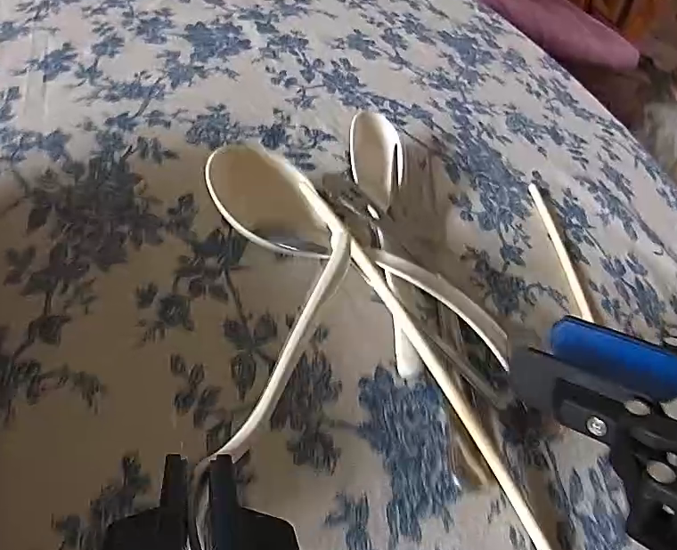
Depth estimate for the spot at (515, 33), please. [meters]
The camera is 0.544 meters from the spot at (515, 33).
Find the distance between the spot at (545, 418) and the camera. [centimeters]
Roughly 22.7 centimeters.
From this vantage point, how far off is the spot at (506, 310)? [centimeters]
26.2 centimeters or so.
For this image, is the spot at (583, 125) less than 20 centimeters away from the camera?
no
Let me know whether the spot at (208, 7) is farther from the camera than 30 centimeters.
yes
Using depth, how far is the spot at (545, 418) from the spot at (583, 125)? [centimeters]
Around 30.7 centimeters, point to point.
